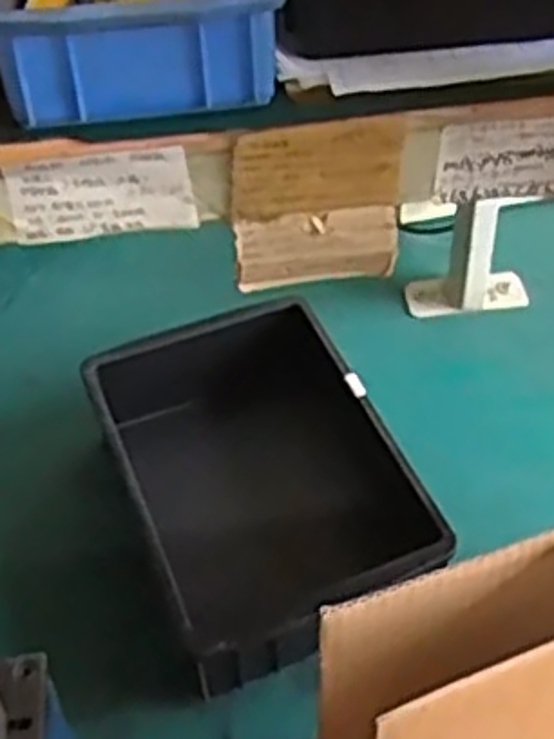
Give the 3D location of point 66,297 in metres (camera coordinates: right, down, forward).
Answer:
(-0.212, -0.073, 1.087)

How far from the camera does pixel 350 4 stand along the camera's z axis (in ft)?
1.689

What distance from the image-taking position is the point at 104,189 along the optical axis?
19.80 inches

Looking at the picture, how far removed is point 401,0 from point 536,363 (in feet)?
1.767

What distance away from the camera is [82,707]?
79.2 centimetres

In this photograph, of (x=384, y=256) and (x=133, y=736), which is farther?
(x=133, y=736)

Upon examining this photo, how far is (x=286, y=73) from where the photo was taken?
501mm

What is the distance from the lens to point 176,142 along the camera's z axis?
1.596 ft

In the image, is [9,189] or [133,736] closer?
[9,189]

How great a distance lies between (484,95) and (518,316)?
0.571m

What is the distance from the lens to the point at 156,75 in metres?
0.470

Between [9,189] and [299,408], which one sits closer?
[9,189]

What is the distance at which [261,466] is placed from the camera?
906mm

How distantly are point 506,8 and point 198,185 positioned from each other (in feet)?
0.572

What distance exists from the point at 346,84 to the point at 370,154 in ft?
0.117

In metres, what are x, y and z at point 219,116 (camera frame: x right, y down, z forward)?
(-0.027, -0.119, 0.494)

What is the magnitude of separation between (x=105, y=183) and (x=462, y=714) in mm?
278

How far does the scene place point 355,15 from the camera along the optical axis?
1.707 feet

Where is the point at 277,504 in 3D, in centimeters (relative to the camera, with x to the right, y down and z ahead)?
(0.2, 11.1, 89.9)

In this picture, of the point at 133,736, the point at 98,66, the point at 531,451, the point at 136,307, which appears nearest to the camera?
the point at 98,66

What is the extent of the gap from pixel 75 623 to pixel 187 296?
319 mm

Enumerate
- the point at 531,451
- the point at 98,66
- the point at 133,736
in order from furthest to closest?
1. the point at 531,451
2. the point at 133,736
3. the point at 98,66

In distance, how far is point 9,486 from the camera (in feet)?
3.046
